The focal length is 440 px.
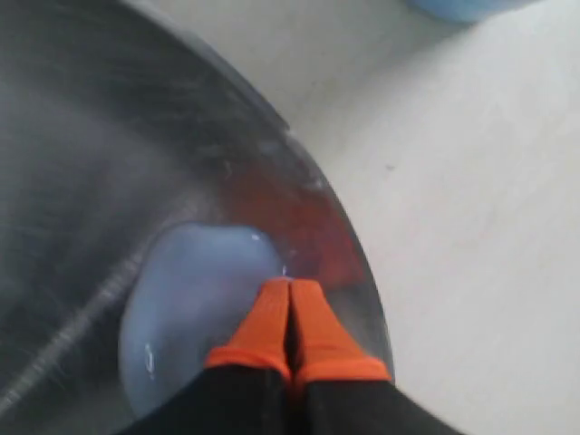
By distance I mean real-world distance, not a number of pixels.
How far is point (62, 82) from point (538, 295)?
0.640 feet

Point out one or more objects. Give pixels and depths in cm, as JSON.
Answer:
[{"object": "soap", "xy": [191, 309], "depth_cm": 11.9}, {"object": "plate", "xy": [101, 136], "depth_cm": 11.1}]

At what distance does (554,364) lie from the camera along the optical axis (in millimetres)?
203

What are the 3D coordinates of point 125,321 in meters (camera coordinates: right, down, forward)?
(-0.042, 0.032, 0.117)

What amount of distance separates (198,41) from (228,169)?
34mm

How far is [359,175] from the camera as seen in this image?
0.147 meters

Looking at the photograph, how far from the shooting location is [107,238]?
0.378 feet

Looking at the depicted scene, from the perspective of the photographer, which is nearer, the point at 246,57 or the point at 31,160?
the point at 31,160

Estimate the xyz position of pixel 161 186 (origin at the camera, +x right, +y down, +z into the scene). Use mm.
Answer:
(-34, -3, 119)

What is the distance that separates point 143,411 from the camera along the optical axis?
0.394 feet

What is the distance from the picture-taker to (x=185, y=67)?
11.6cm

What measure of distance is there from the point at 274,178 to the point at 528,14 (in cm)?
12.5

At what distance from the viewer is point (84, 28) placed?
10.6 cm

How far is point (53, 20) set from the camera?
103 mm

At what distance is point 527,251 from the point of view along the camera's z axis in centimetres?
18.7

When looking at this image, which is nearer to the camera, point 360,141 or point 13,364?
point 13,364

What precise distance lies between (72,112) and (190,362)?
7.1 cm

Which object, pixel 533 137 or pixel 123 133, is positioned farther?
pixel 533 137
